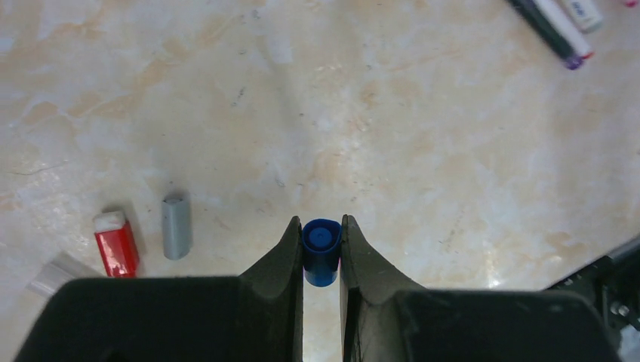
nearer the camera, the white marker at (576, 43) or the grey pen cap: grey pen cap
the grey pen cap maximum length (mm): 32
